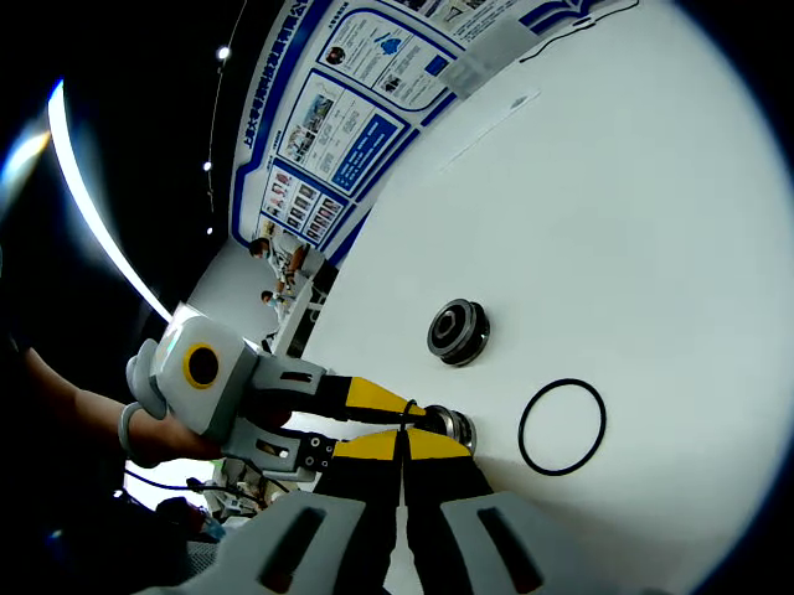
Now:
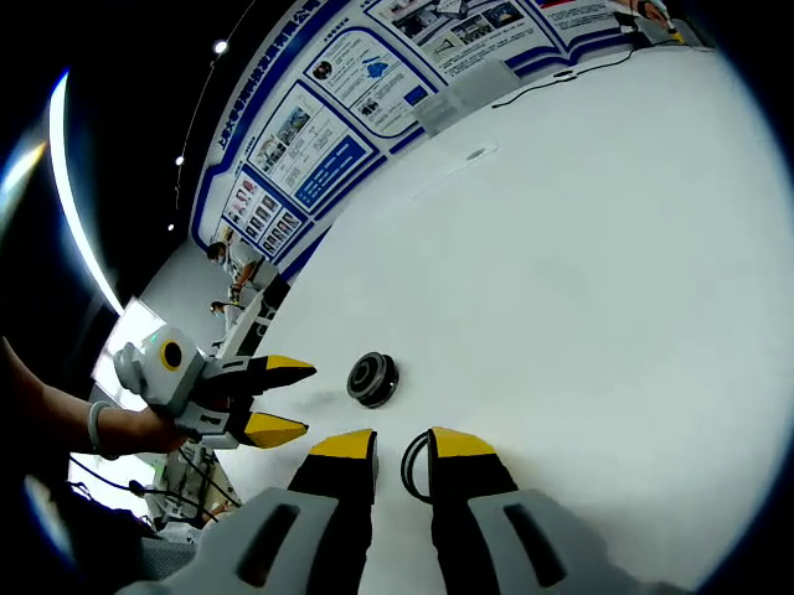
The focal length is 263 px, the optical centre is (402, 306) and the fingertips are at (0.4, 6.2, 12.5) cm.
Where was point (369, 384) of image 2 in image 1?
[456, 337]
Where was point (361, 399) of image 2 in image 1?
[447, 356]
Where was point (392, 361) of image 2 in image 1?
[482, 310]
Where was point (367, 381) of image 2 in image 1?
[454, 333]
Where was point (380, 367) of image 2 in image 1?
[469, 316]
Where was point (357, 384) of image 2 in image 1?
[441, 339]
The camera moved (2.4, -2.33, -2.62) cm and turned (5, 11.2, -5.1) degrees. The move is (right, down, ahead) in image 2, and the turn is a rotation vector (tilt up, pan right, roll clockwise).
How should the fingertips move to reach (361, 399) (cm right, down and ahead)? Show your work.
Match in image 1: (447, 356)
Lens distortion: too large to triangulate
Depth ≈ 19.0 cm
Right of the camera ≈ -3.1 cm
Down from the camera ≈ 7.1 cm
Offset = (right, down, depth) - fingertips = (-3.1, 7.1, 19.0) - (0.4, 6.2, 12.5) = (-3.5, 0.9, 6.5) cm
Between the fingers? no
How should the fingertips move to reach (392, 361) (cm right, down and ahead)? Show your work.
Match in image 1: (482, 310)
Lens distortion: small
With the camera's turn undone = (482, 310) rotated by (-5, -11.2, 5.1) degrees = (427, 337)
Parallax in x = 427 - 392 = 35 px
Pixels from centre = 427 - 402 = 25 px
Depth = (focal length * move right - pixels from centre * move ahead) / parallax = (263 * 2.4 - 25 * (-2.62)) / 35 = (631.2 - (-65.5)) / 35 = 696.7 / 35 = 19.9 cm
Right of the camera = (x - centre x) * depth / focal length = (392 - 402) * 19.9 / 263 = -0.8 cm
Down from the camera = (y - centre y) * depth / focal length = (361 - 306) * 19.9 / 263 = 4.2 cm
Offset = (right, down, depth) - fingertips = (-0.8, 4.2, 19.9) - (0.4, 6.2, 12.5) = (-1.2, -2.0, 7.4) cm
Between the fingers? no
